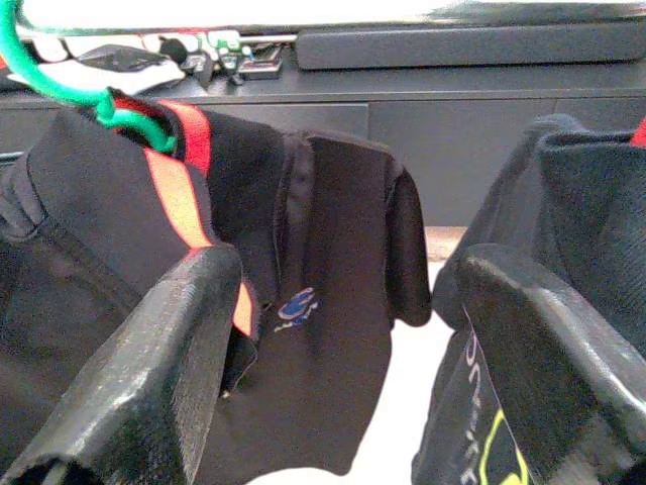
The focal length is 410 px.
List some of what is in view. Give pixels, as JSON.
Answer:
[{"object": "black shirt", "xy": [324, 303]}]

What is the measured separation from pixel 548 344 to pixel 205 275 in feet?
0.204

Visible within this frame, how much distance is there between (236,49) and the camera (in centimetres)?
97.1

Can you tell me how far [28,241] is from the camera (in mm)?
167

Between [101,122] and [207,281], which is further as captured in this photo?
[101,122]

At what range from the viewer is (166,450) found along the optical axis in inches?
2.40

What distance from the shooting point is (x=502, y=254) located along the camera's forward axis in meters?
0.090

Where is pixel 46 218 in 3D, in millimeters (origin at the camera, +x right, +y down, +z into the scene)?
(-115, -9, 166)

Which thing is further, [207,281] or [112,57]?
[112,57]

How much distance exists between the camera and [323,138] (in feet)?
0.919

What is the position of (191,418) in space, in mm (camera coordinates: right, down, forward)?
(-22, 30, 67)

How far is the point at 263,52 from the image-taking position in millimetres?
971

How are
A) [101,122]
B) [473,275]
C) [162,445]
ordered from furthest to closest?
[101,122]
[473,275]
[162,445]

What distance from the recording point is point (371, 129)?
2.760ft

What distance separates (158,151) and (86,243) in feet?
0.164

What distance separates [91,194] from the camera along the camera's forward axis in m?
0.166

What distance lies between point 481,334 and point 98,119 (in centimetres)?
15.7

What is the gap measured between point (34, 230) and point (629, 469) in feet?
0.650
